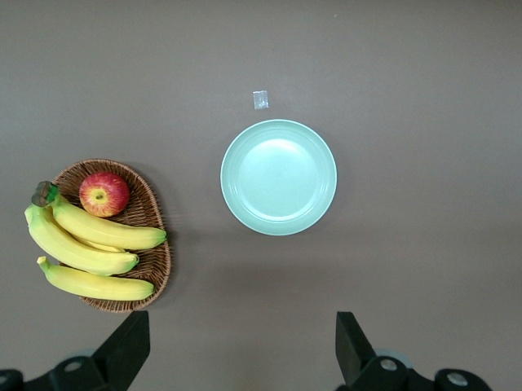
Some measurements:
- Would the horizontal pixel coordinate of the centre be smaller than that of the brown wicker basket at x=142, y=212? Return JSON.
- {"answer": "no"}
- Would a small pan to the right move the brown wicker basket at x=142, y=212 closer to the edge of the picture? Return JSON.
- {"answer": "yes"}
